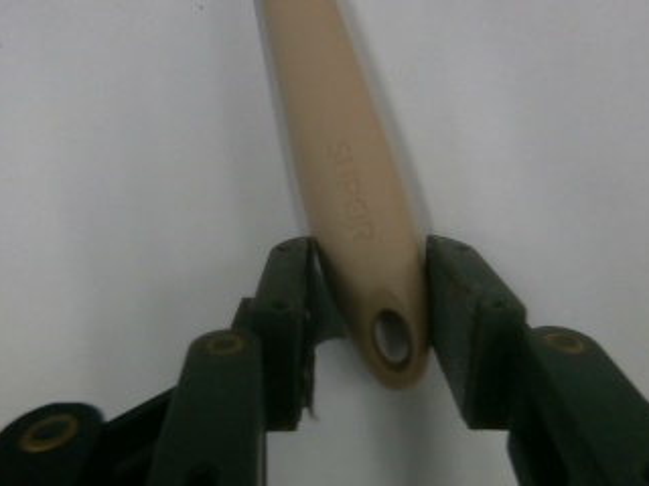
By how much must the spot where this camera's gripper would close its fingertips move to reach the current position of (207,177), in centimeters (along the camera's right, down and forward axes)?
(-4.0, -2.4, 0.4)

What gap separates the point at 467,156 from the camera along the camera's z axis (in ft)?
0.369

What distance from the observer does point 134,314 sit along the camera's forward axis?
0.114 metres

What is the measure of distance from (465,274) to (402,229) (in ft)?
0.053

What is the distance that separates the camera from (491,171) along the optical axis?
0.365ft

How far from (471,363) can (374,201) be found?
0.117 feet

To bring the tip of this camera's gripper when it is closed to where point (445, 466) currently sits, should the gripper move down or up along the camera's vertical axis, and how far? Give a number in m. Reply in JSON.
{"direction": "down", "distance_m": 0.050}

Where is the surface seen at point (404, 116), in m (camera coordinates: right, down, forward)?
(0.021, -0.033, 0.116)

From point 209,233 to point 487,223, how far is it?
71mm

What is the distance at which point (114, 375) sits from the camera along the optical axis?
0.372 feet

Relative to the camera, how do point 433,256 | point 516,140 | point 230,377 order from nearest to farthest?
point 230,377 < point 433,256 < point 516,140

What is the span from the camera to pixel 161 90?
0.390 feet

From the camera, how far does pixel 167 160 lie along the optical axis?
117 mm

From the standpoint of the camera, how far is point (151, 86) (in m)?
0.119

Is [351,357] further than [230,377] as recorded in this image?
Yes

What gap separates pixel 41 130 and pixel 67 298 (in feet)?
0.154

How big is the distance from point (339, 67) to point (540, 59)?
0.187 ft

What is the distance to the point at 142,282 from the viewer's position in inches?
4.49

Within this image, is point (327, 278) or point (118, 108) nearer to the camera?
point (327, 278)

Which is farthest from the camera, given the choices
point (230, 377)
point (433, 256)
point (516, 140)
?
point (516, 140)

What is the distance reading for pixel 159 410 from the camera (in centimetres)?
6.6

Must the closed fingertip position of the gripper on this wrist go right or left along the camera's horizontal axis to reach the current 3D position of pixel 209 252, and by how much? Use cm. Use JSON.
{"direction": "left", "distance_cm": 3.9}

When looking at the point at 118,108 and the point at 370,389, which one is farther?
the point at 118,108

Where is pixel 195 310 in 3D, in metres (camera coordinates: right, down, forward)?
(-0.033, 0.017, 0.114)

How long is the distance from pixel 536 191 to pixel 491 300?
51 millimetres

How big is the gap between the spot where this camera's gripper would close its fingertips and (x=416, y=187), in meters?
0.026

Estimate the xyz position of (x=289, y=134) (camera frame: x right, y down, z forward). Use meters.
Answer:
(-0.008, -0.025, 0.102)
